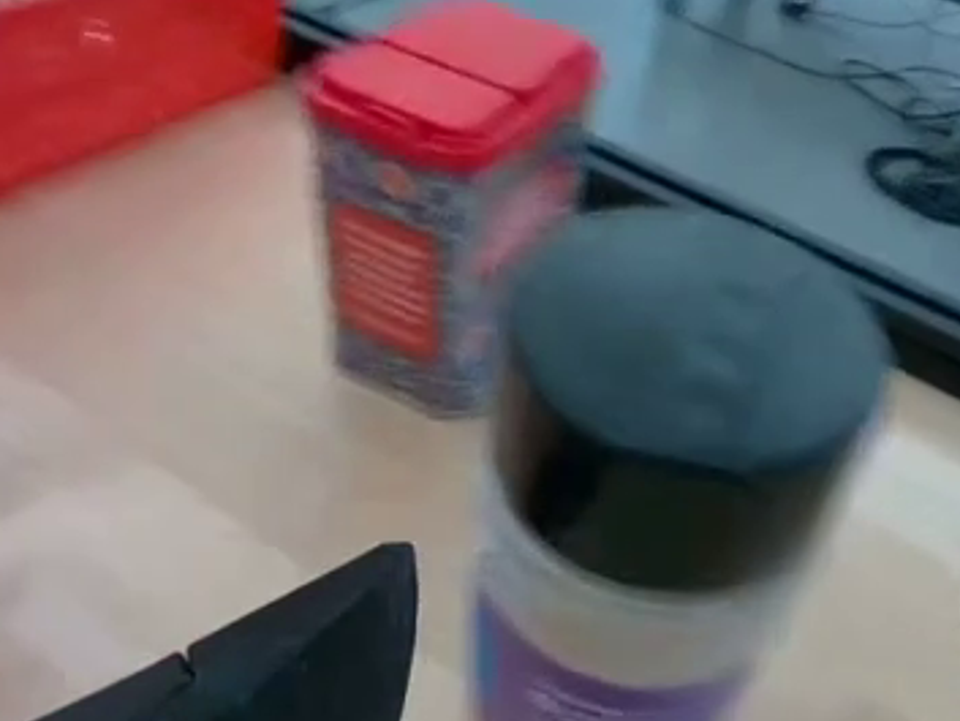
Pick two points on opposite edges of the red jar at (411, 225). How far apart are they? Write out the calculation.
True size ≈ 9.7 cm
Edges: (362, 375), (487, 1)
Apparent size = √((487 − 362)² + (375 − 1)²) = 394 px
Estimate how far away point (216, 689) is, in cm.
6.7
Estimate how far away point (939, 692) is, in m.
0.198
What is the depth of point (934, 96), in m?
2.400
